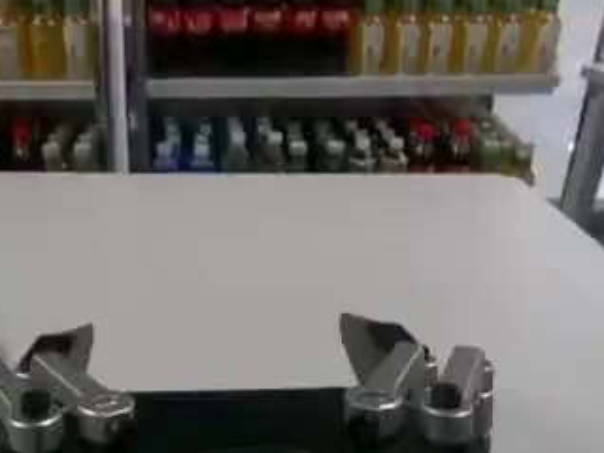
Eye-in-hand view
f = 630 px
[request] What distance is pixel (x=255, y=236) from the camera at? Reply in plain English.
[reply] In camera coordinates, pixel (x=255, y=236) has a depth of 21.2 inches.
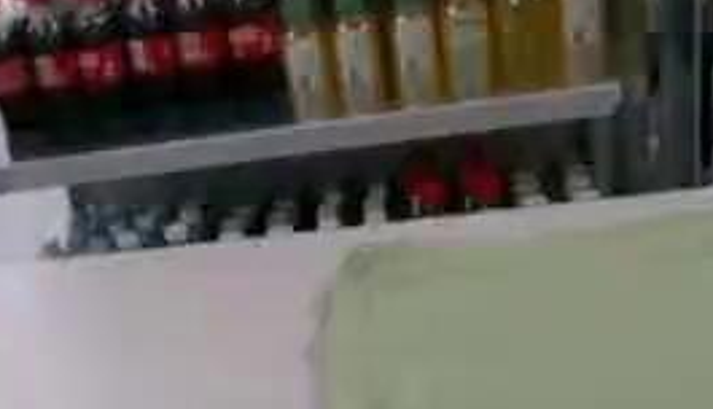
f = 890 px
[request] What distance is pixel (x=221, y=143) from the camera at? Reply in plain English.
[reply] In camera coordinates, pixel (x=221, y=143) has a depth of 48.5 inches.
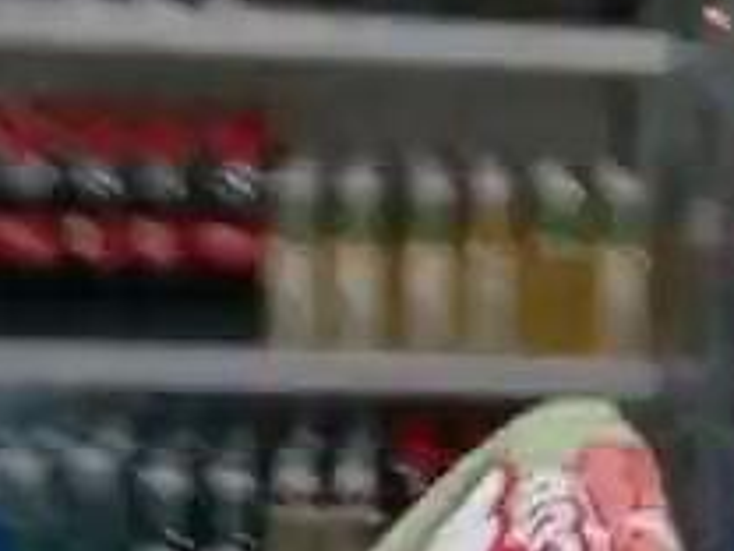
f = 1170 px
[request] What distance is pixel (x=224, y=517) from the camera at? Reply in plain English.
[reply] In camera coordinates, pixel (x=224, y=517) has a depth of 53.5 inches.
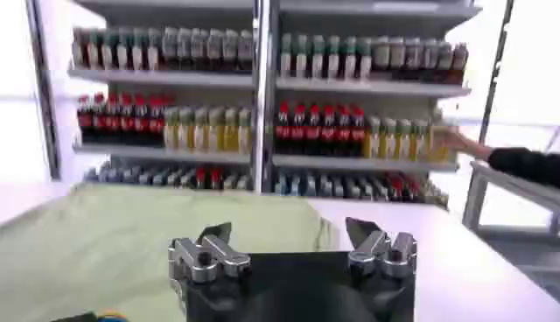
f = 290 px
[request] What distance is pixel (x=171, y=18) from the camera at? Reply in plain English.
[reply] In camera coordinates, pixel (x=171, y=18) has a depth of 59.5 inches.
